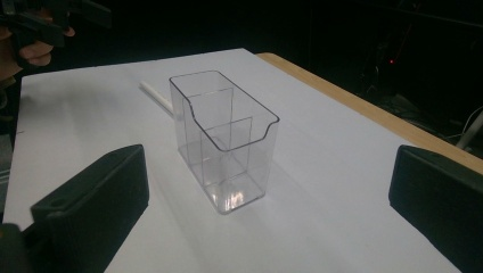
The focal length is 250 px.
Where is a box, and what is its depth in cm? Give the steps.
Position in the image: (224, 139)
Endpoints: (220, 73), (239, 207)
Span in pixels = sqrt((239 - 220)^2 + (207 - 73)^2) = 135 px
Physical span: about 15.7 cm
Depth = focal length * physical span / span in pixels = 250 * 15.7 / 135 = 29.1 cm
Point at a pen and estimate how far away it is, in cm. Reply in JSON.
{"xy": [157, 96], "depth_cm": 42.6}
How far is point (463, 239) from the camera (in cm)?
6.5
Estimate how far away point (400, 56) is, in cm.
175.7
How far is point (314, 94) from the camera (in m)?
0.503
